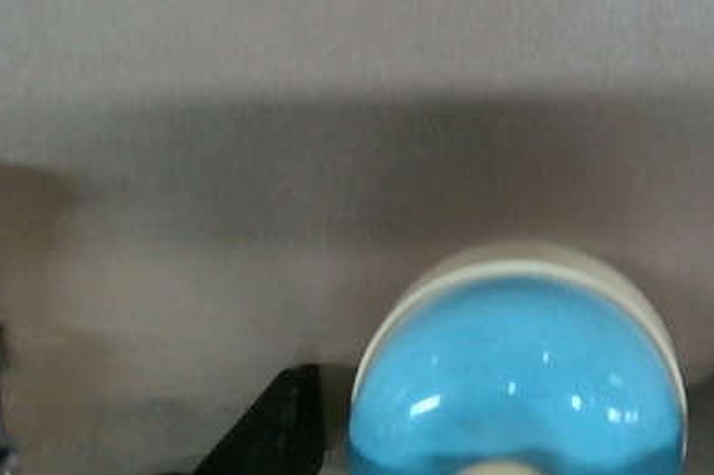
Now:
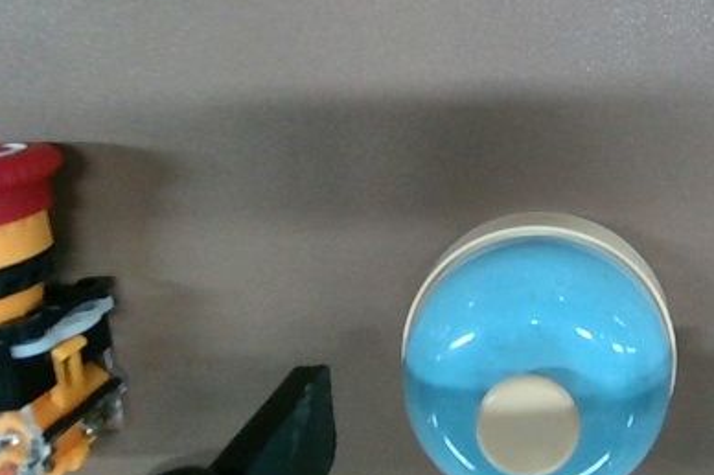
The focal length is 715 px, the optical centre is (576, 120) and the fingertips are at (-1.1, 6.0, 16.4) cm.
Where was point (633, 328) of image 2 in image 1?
[634, 389]
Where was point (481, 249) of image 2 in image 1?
[447, 291]
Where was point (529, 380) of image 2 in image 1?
[502, 465]
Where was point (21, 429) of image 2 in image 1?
out of view
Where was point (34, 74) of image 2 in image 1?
out of view
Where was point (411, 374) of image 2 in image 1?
[355, 448]
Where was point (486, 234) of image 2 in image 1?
[455, 271]
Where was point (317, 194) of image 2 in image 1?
[250, 220]
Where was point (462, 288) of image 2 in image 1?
[423, 340]
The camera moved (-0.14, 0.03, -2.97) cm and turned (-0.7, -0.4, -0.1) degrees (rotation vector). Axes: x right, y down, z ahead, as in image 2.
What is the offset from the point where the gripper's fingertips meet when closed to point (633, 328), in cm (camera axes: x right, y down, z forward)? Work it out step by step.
Match in image 1: (634, 389)
Lens distortion: small
With the camera's turn undone = (634, 389) rotated by (0.7, 0.4, 0.1) degrees = (638, 379)
Parallax in y = 379 − 328 = 51 px
Pixels from centre = 379 − 120 = 259 px
Depth = (focal length × move down − pixels from centre × move ahead) / parallax = (715 × 0.03 − 259 × (-2.97)) / 51 = (21.45 − (-769.23)) / 51 = 790.68 / 51 = 15.5 cm
Right of the camera = (x − centre x) × depth / focal length = (633 − 576) × 15.5 / 715 = 1.2 cm
Down from the camera = (y − centre y) × depth / focal length = (328 − 120) × 15.5 / 715 = 4.5 cm
Offset = (right, down, depth) − fingertips = (1.2, 4.5, 15.5) − (-1.1, 6.0, 16.4) = (2.3, -1.5, -0.9) cm
If I closed now, would that point be between the fingertips? maybe
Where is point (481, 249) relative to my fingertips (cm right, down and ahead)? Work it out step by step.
Match in image 1: (447, 291)
Lens distortion: small
With the camera's turn undone = (447, 291) rotated by (0.7, 0.4, 0.1) degrees = (452, 281)
Parallax in y = 281 − 249 = 32 px
Pixels from centre = 281 − 120 = 161 px
Depth = (focal length × move down − pixels from centre × move ahead) / parallax = (715 × 0.03 − 161 × (-2.97)) / 32 = (21.45 − (-478.17)) / 32 = 499.62 / 32 = 15.6 cm
Right of the camera = (x − centre x) × depth / focal length = (481 − 576) × 15.6 / 715 = -2.1 cm
Down from the camera = (y − centre y) × depth / focal length = (249 − 120) × 15.6 / 715 = 2.8 cm
Offset = (right, down, depth) − fingertips = (-2.1, 2.8, 15.6) − (-1.1, 6.0, 16.4) = (-1.0, -3.2, -0.8) cm
If I closed now, would that point be between the fingertips? no
